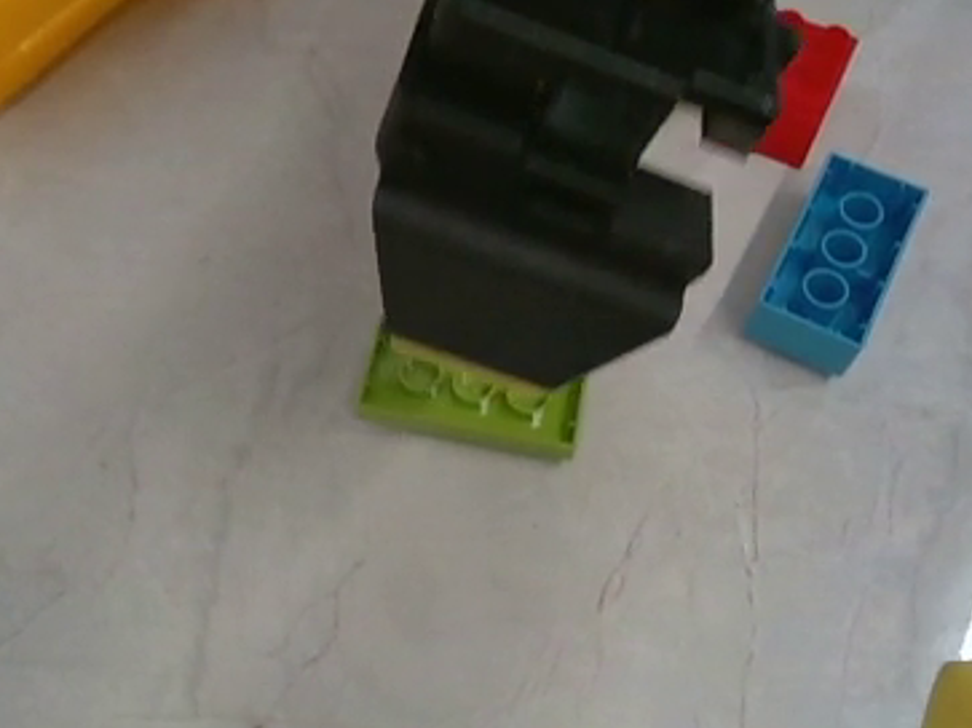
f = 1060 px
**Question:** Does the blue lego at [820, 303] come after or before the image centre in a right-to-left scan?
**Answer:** before

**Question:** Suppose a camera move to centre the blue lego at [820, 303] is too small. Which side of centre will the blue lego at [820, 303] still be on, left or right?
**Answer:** right

